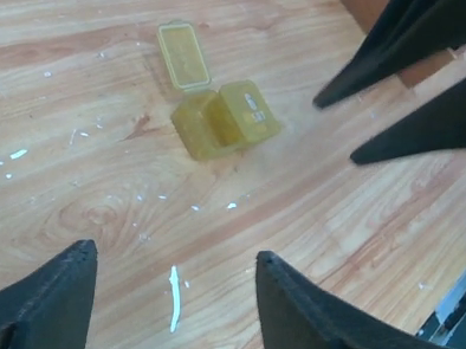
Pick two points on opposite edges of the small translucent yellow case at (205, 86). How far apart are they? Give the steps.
Actual span: about 8.6 cm
Edges: (171, 22), (240, 149)
Span in pixels = sqrt((240 - 171)^2 + (149 - 22)^2) = 145 px
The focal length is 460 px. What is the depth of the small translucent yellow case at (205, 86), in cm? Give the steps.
Depth = focal length * actual span / span in pixels = 460 * 8.6 / 145 = 27.3 cm
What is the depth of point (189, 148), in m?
0.279
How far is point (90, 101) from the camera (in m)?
0.262
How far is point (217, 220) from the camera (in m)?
0.270
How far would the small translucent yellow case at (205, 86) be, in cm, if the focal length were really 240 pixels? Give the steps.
Depth = focal length * actual span / span in pixels = 240 * 8.6 / 145 = 14.2 cm
